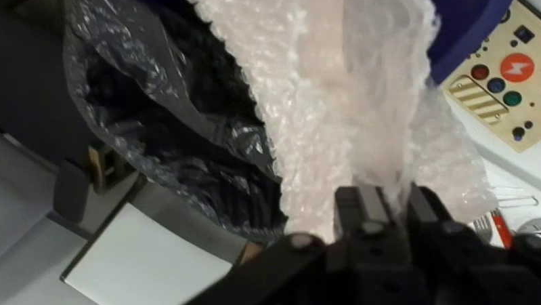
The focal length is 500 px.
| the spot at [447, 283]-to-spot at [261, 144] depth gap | 298mm |
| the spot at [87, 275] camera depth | 1478mm |
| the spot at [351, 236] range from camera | 127mm |
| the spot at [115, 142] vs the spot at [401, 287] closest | The spot at [401, 287] |
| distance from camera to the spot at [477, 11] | 297mm |
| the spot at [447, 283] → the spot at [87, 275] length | 1516mm |
